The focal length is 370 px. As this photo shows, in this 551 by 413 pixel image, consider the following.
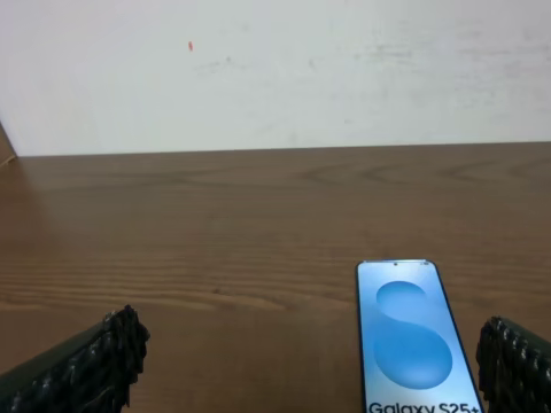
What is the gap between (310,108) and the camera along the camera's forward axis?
57.7 cm

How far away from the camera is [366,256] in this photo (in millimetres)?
366

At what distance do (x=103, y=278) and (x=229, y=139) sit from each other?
314 mm

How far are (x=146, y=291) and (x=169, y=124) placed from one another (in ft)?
1.123

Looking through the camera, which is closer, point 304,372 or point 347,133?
point 304,372

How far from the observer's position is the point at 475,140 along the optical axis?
0.568 metres

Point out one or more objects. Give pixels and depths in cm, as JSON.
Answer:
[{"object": "pale wall", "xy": [319, 69], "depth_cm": 54.5}]

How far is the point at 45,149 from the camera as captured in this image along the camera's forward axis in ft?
2.217

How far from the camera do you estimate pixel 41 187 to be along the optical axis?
57.6 centimetres

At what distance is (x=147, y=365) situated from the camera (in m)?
0.290

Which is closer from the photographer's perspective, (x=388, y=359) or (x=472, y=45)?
(x=388, y=359)

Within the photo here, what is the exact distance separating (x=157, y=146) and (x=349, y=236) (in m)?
0.395

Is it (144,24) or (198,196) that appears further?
(144,24)

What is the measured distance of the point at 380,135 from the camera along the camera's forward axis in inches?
23.04

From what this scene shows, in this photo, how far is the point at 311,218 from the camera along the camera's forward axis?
1.426 feet

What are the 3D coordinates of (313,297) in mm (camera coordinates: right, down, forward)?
(34, 80, 327)

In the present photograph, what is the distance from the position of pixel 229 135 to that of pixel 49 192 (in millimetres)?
270

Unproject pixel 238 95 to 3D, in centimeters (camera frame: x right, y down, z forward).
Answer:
(-5.6, -17.1, 58.3)
